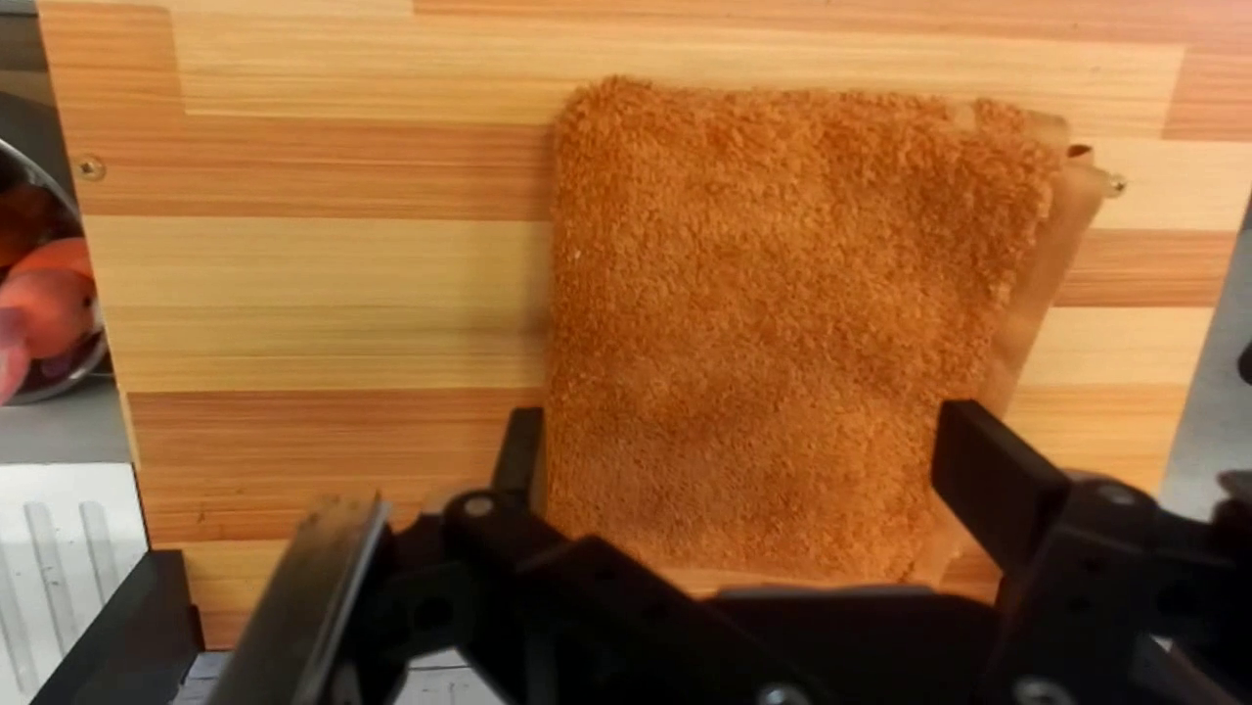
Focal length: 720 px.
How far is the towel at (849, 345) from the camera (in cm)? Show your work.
Actual span ~ 15.6 cm
Endpoints: (546, 327), (1026, 356)
Span in pixels = sqrt((1026 - 546)**2 + (356 - 327)**2) = 481 px
Distance from the camera = focal length * actual span / span in pixels = 720 * 15.6 / 481 = 23.4 cm
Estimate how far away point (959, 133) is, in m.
0.217
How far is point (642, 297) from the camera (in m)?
0.233
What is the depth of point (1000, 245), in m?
0.220
